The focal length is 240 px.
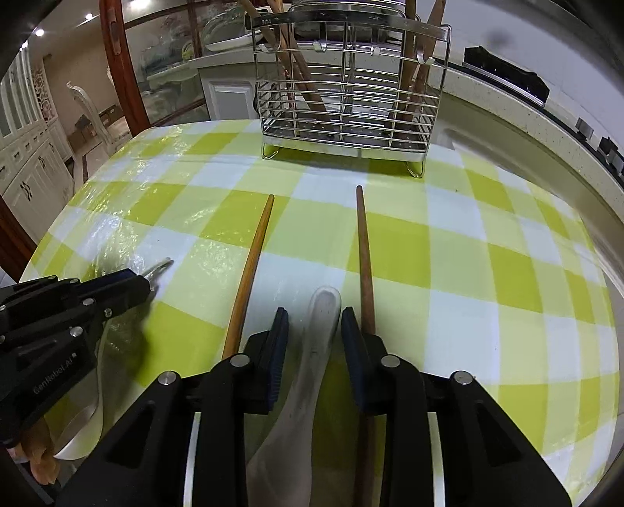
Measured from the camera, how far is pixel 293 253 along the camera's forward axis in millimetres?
159

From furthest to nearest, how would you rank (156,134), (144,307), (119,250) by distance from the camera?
(156,134) → (119,250) → (144,307)

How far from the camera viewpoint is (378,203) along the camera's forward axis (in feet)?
0.61

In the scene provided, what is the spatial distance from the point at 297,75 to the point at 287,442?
0.885ft

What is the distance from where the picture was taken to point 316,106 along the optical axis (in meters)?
0.18

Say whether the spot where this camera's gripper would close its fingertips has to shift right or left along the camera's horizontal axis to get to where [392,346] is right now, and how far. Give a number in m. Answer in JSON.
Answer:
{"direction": "right", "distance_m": 0.042}

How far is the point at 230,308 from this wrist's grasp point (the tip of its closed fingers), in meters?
0.05

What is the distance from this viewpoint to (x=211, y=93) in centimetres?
65.6

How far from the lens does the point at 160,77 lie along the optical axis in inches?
49.32

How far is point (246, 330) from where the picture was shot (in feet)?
0.42

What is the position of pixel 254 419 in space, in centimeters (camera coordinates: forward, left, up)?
(9.8, 3.0, -8.1)

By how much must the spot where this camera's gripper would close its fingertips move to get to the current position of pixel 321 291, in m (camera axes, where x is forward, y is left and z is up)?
(0.010, -0.003, 0.017)

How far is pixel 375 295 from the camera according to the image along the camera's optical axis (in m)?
0.14

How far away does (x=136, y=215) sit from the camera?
190 millimetres

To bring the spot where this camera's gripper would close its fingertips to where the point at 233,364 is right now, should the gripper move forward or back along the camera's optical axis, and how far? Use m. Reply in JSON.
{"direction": "back", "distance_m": 0.054}

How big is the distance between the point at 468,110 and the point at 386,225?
0.957 feet

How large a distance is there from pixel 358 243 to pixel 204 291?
10.7cm

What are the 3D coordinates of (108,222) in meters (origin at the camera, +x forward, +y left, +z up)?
(0.188, 0.223, 0.038)

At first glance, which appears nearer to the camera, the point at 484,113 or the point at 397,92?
the point at 397,92

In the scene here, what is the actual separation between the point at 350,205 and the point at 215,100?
803 millimetres

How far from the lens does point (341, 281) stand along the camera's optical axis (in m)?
0.15

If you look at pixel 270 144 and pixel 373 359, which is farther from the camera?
pixel 270 144

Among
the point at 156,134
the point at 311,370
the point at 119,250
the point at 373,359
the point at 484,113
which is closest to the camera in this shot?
the point at 373,359

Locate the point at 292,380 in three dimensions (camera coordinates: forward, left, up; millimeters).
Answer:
(111, 11, -62)

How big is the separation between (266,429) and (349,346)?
61 millimetres

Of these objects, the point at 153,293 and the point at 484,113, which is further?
the point at 484,113

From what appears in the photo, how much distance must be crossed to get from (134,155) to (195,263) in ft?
0.94
